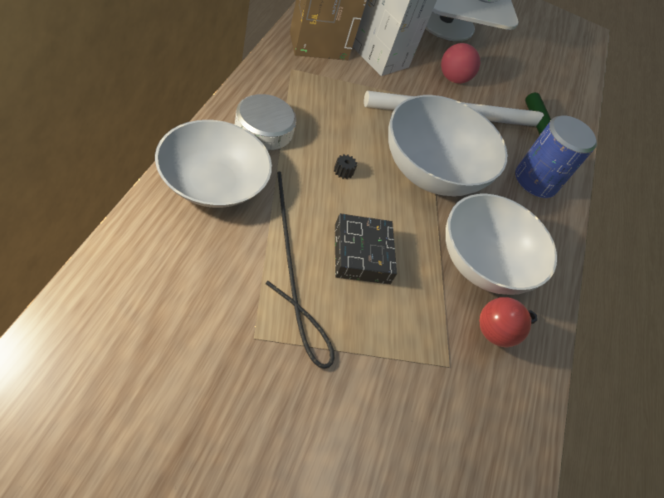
Along the viewing direction, how far away is the bowl at 213,163? A rough figure will do. Tell me briefly.
Answer:
The camera is 761mm from the bowl at 213,163.
Of the two, the can at 267,119 and the surface at 381,456, which one is farther back? Tell me briefly.
Answer:
The can at 267,119 is further away.
Work out how far the ball at 505,322 is from the camera's viewpoint. A rough figure will do. Tell me briefly.
Answer:
About 663mm from the camera.
How far does the camera sit from the surface at 380,280? A rough figure will do. Tell me briefly.
Answer:
Looks like 710mm.
